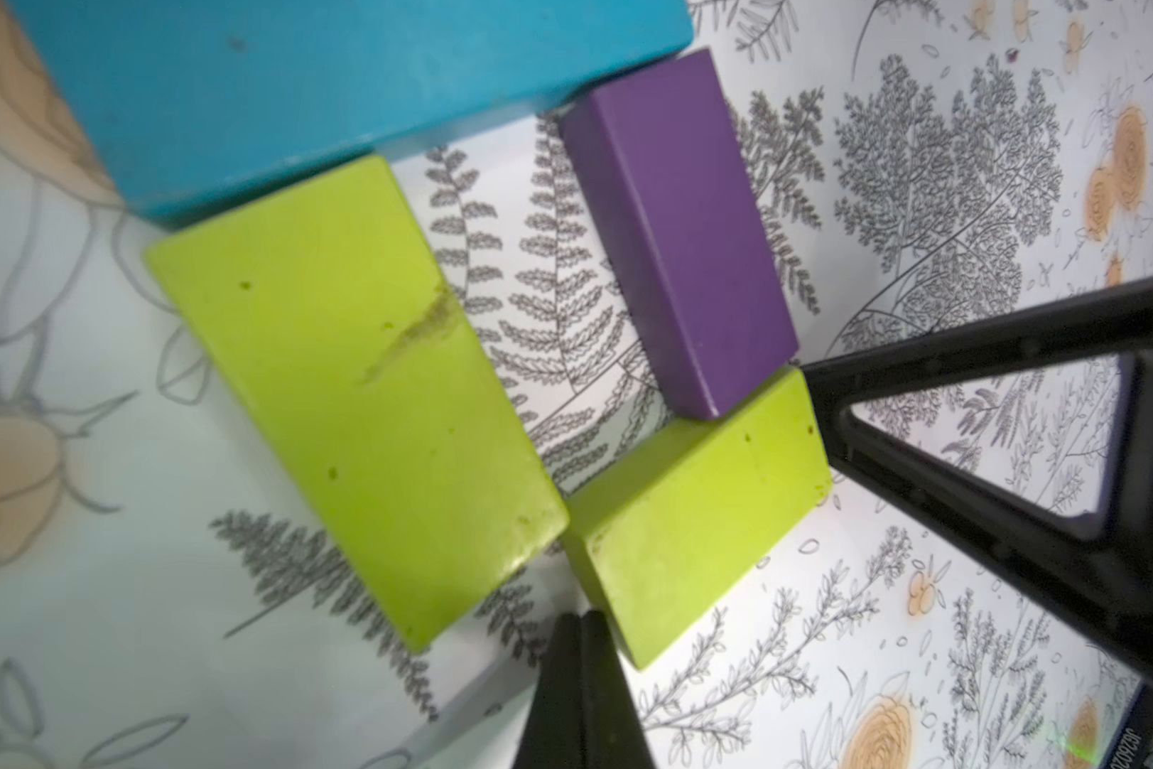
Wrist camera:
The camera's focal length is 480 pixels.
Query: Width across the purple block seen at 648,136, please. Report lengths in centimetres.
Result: 3.1 centimetres
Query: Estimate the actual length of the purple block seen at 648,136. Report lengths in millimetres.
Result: 60 millimetres
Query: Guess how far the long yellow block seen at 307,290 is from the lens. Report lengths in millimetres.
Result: 61 millimetres
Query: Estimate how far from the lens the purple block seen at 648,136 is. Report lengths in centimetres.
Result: 8.3 centimetres
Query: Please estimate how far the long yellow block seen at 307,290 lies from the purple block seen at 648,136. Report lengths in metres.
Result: 0.059 metres
